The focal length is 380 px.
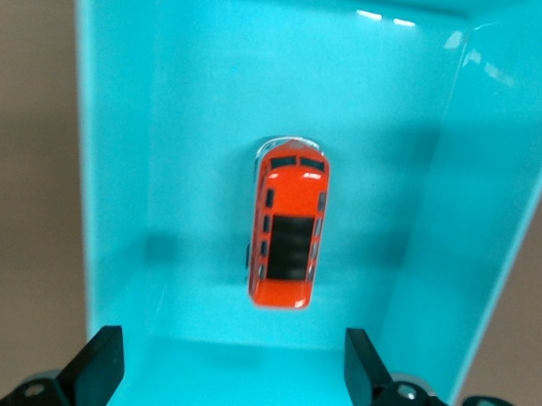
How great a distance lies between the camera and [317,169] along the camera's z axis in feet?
0.790

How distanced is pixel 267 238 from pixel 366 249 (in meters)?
0.102

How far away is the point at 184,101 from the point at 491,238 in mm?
217

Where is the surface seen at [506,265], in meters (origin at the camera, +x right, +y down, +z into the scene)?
(0.136, 0.036, 0.221)

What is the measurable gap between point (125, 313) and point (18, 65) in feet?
0.608

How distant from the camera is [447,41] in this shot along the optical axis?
0.261 m

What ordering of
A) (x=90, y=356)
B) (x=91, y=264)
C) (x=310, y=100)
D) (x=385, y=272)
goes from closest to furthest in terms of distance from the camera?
(x=90, y=356) → (x=91, y=264) → (x=310, y=100) → (x=385, y=272)

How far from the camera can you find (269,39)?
0.253 m

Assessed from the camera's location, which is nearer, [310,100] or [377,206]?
[310,100]

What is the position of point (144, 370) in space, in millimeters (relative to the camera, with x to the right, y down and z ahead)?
(-107, 142, 317)

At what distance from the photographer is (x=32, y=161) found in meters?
0.268

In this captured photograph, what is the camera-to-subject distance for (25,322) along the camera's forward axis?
0.315 meters

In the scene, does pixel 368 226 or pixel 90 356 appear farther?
pixel 368 226

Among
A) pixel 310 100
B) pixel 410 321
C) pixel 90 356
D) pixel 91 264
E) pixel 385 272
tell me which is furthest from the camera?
pixel 385 272

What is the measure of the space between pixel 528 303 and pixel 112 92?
1.266 feet

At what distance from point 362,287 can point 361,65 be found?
18.0 cm

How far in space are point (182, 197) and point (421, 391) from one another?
0.721ft

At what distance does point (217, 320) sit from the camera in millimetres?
330

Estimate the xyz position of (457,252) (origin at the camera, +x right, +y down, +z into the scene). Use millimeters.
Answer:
(125, 33, 255)

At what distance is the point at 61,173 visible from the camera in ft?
0.895

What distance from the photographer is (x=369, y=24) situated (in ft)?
0.833

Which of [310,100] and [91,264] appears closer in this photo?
[91,264]

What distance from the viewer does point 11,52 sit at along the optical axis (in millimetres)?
242
